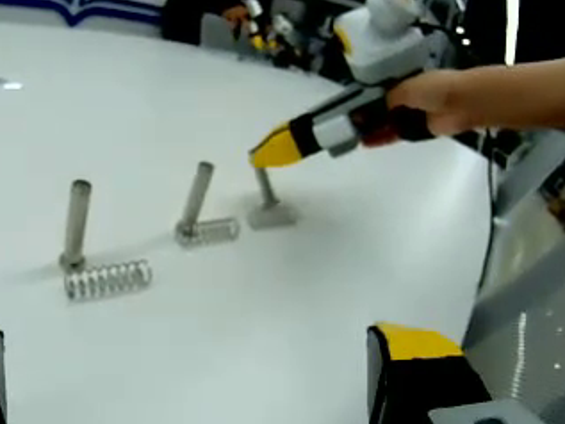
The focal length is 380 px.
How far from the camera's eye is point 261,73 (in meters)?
1.179

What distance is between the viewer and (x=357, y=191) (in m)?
0.511

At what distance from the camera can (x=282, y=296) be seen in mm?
266

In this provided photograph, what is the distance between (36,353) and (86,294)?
51 millimetres

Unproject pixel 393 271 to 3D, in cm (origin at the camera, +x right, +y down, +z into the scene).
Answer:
(10.9, 5.9, 35.6)

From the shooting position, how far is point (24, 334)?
15.0cm

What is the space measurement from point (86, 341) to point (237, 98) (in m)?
0.644

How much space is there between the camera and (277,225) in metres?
0.352

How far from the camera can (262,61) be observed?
60.90 inches

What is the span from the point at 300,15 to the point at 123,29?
1744 millimetres

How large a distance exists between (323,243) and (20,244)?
25.5 centimetres

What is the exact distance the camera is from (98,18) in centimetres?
194.5

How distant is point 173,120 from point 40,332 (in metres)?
0.387

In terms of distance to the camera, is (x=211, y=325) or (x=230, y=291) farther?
(x=230, y=291)

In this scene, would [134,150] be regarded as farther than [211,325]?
Yes

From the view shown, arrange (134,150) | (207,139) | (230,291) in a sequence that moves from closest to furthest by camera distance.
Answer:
1. (230,291)
2. (134,150)
3. (207,139)

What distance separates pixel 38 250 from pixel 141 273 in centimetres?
6.9

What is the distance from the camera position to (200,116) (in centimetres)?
55.2

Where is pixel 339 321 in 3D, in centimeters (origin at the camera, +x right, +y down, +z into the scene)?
(4.4, 7.9, 26.5)

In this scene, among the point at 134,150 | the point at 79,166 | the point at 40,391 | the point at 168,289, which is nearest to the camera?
the point at 40,391

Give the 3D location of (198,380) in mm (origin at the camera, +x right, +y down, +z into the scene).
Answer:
(-38, 88, 179)

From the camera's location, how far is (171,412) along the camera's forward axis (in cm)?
15.7

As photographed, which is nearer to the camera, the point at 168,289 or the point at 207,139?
the point at 168,289
